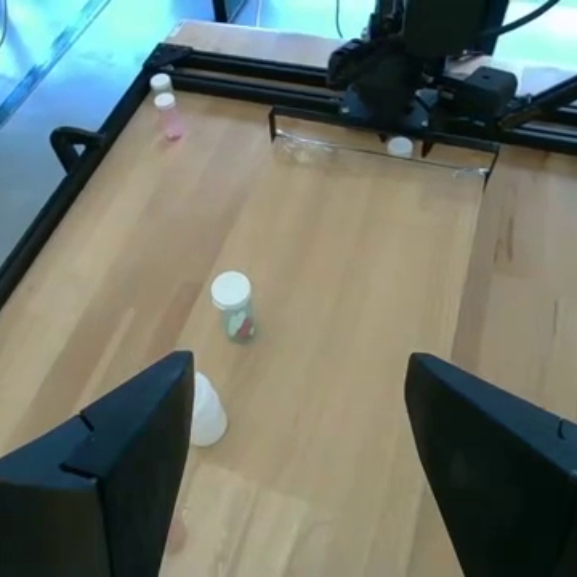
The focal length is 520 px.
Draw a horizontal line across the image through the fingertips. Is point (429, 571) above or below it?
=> Below.
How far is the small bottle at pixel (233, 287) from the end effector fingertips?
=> About 237 millimeters.
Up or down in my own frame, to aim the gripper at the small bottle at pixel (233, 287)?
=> Down.
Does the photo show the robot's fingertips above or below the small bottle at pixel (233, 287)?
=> Below.
